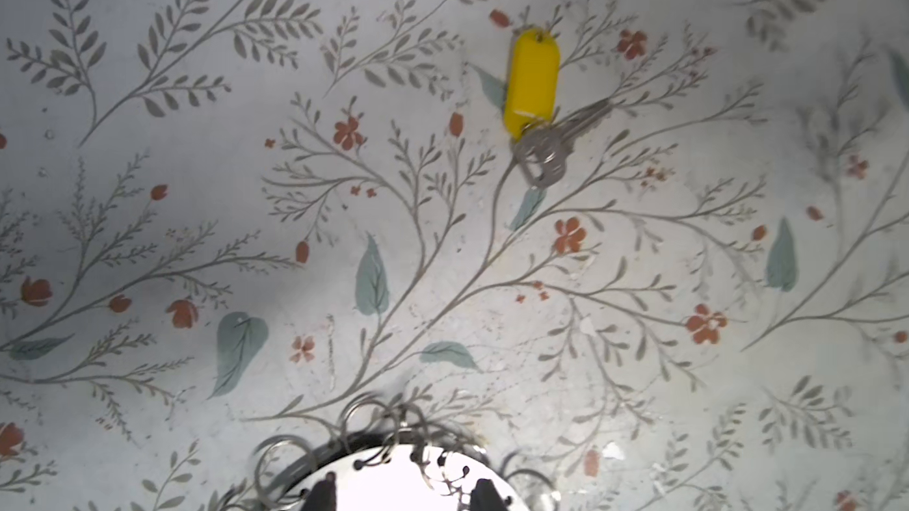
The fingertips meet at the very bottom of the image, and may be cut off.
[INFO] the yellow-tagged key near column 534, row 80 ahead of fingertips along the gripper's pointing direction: 0.14 m.
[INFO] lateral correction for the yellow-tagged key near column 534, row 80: Right.
